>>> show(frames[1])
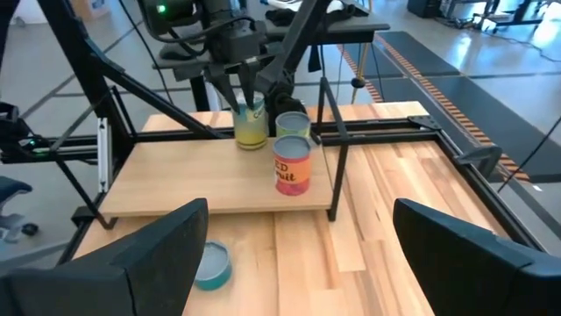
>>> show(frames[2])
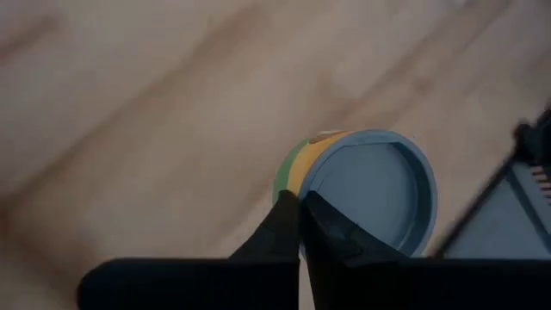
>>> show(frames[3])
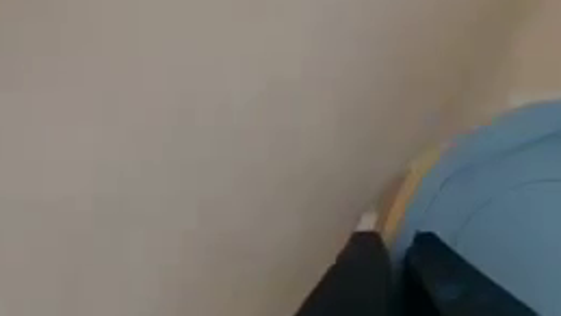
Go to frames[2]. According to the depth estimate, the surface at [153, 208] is 23 centimeters from the camera.
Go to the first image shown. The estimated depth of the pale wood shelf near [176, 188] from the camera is 52 centimeters.
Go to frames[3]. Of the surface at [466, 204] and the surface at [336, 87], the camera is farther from the surface at [336, 87].
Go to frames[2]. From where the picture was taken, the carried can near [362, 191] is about 12 centimeters away.
